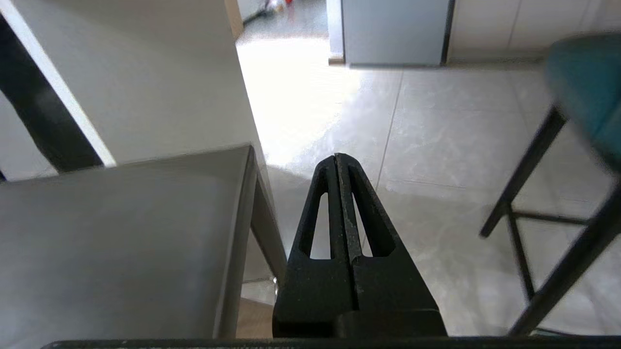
Measured from the camera, point column 475, row 304 is thirty-three inches away.
The distance from the camera to point column 42, row 273 is thirteen inches.
In the real scene, the teal stool at column 587, row 82 and point column 543, row 324 are separated by twenty-four inches, point to point.
The camera depth at the teal stool at column 587, row 82 is nineteen inches.
